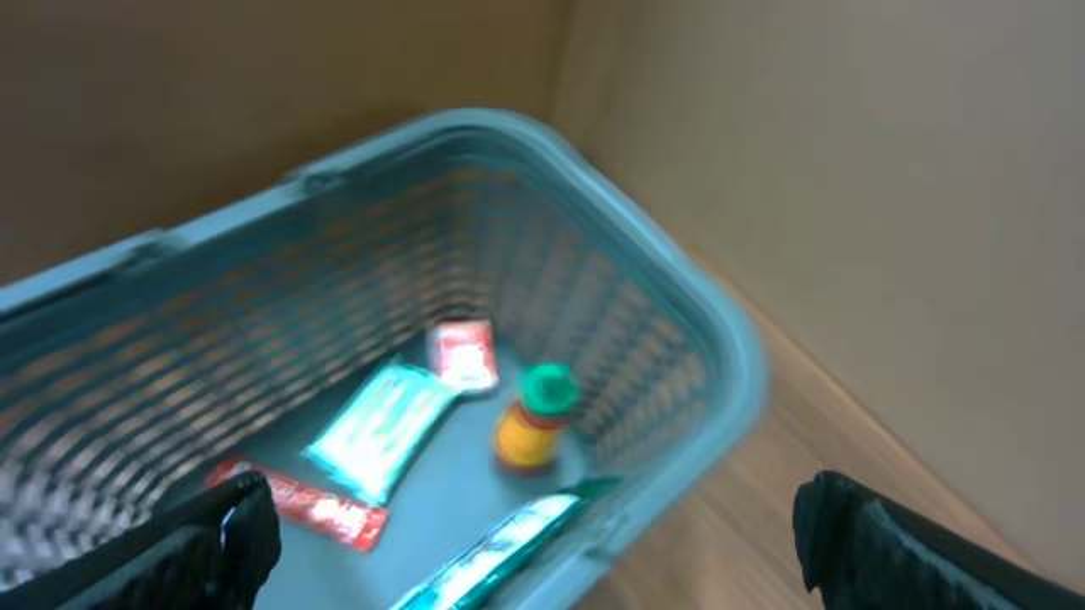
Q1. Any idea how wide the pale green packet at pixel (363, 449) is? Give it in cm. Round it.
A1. 8 centimetres

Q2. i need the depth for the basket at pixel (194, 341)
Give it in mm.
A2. 370 millimetres

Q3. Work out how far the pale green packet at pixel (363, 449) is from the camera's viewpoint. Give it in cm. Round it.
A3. 49 centimetres

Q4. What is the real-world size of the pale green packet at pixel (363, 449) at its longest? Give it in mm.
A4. 123 millimetres

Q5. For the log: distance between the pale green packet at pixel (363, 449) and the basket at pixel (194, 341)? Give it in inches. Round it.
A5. 7 inches

